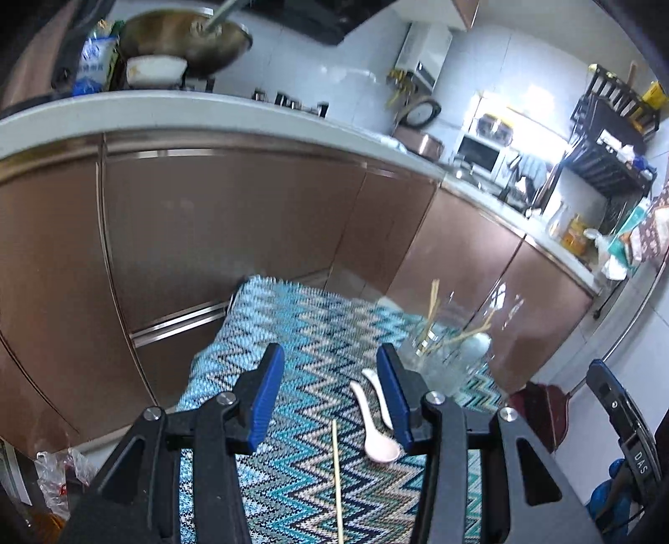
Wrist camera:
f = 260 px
> Estimate, in the real 3D scene, the distance from the surface at (x=309, y=481) to the surface at (x=343, y=223). [inches]
23.2 inches
> The surface at (x=261, y=166) and the surface at (x=128, y=242): distance (inches)?
9.5 inches
> Could you estimate how far the surface at (x=261, y=166) is from the camera (inches)?
15.0 inches
> In terms of distance to the camera, which is greater: the surface at (x=381, y=316) or the surface at (x=128, y=242)?
the surface at (x=381, y=316)
> ok so the surface at (x=343, y=223) and the surface at (x=309, y=481), which one is further away from the camera in this shot
the surface at (x=343, y=223)
> What is the distance between the camera and the surface at (x=204, y=391) (inches)?
11.8 inches
> Guess how far the surface at (x=419, y=311) is from the lens. [inches]
49.7 inches
> So how far is the surface at (x=204, y=391) from the surface at (x=419, y=311) (inches)?
45.2 inches
